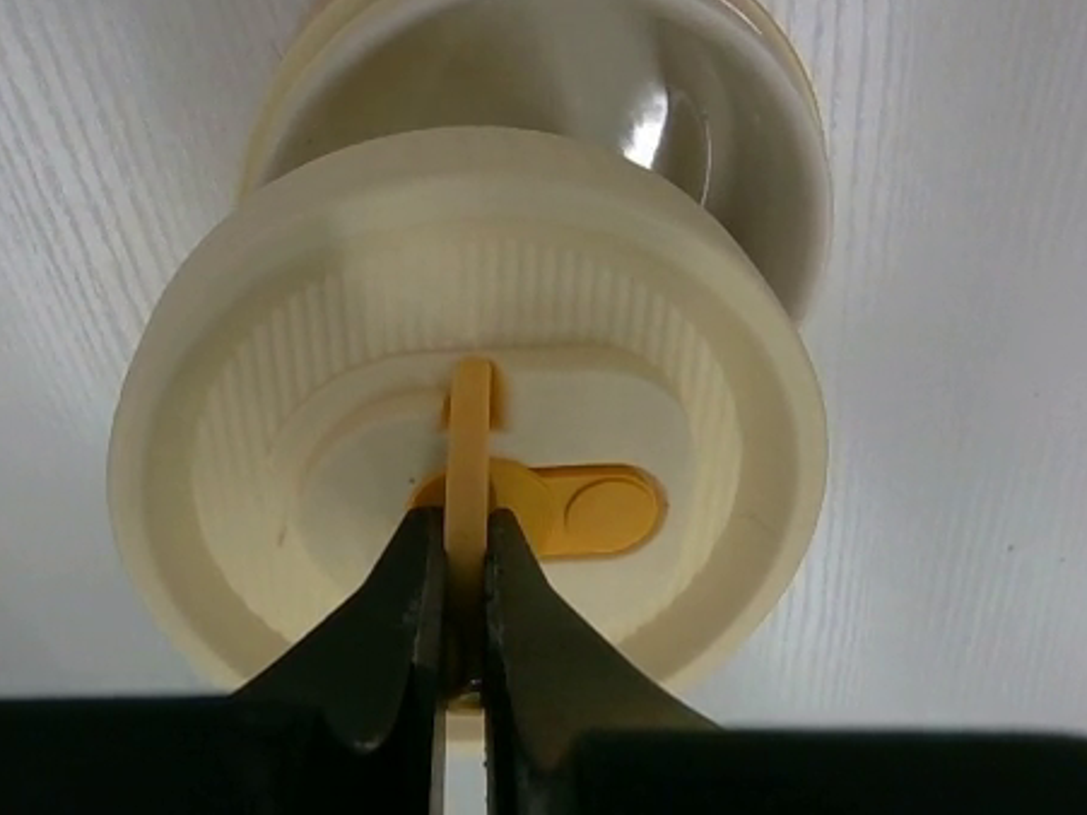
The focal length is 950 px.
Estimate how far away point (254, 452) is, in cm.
14.9
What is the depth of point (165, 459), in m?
0.148
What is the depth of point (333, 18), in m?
0.173
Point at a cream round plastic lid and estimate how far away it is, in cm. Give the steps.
Location: (278, 423)
Edge pixels: (119, 406), (820, 406)
Span in the image = 820 - 119 = 701 px
True span ~ 10.7 cm
Distance = focal length * true span / span in the image = 950 * 10.7 / 701 = 14.5 cm
